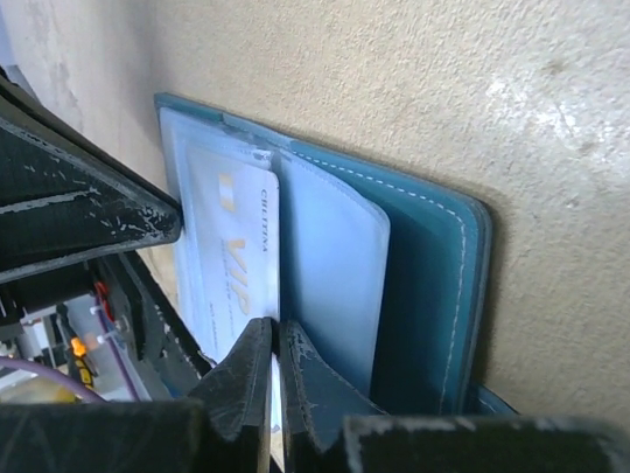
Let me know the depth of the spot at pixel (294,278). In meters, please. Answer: ~0.138 meters
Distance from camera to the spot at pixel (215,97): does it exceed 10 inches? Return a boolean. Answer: false
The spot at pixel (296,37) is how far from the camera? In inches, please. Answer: ~4.8 inches
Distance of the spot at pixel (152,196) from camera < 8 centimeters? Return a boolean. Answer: false
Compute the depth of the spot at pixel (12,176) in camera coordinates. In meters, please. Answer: ~0.163 meters
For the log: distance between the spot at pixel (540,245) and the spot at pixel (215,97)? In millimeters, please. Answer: ~116 millimeters
